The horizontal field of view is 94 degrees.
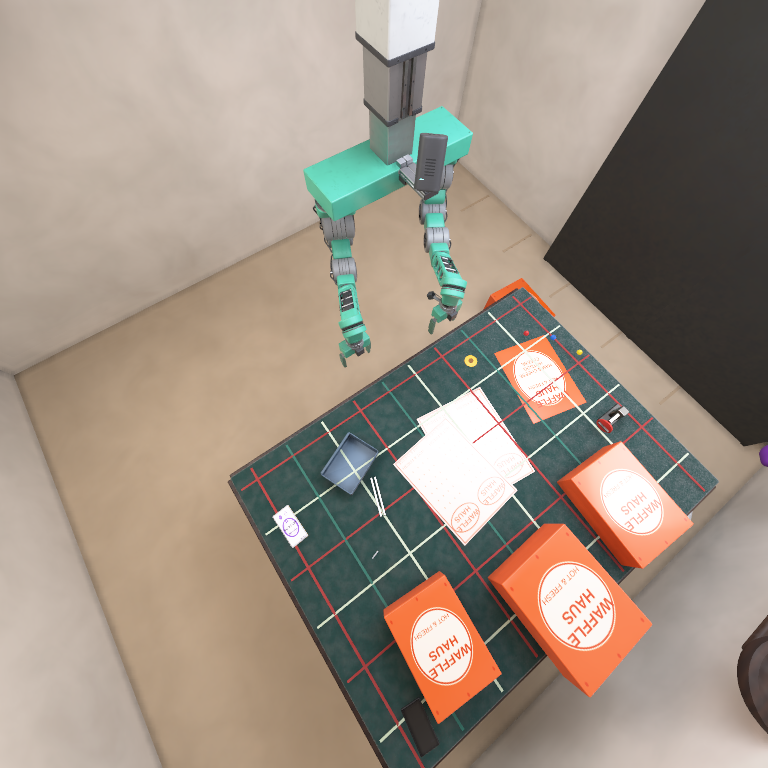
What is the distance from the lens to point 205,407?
2464 millimetres

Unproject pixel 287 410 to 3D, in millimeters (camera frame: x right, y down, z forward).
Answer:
(-667, 183, 2469)

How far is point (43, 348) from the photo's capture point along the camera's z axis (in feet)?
8.189

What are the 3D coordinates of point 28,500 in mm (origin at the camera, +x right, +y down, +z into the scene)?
(-2000, 656, 2009)

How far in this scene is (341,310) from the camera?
4.165 ft

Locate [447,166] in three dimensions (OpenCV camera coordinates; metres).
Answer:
(0.248, -0.848, 1.392)

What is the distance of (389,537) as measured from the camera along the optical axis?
1509 mm

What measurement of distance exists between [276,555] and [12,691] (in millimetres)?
1141

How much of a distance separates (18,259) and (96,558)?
5.791 feet

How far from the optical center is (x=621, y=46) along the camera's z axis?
6.379 feet

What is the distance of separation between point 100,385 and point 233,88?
81.86 inches

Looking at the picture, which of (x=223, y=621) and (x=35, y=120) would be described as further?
(x=223, y=621)

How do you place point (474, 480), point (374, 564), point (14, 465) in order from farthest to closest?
point (14, 465) → point (474, 480) → point (374, 564)

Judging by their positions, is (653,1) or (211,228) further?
(211,228)

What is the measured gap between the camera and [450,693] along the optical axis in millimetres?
1224

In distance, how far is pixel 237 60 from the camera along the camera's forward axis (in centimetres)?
188.0

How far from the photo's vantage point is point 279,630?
2.004 meters

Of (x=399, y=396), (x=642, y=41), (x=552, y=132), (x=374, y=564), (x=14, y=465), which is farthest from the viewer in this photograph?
(x=552, y=132)

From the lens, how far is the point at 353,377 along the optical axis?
2569 mm

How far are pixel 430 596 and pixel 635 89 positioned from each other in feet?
9.222

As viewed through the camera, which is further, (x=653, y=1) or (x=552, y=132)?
(x=552, y=132)

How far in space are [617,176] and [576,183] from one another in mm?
429

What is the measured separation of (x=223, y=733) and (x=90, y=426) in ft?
6.495
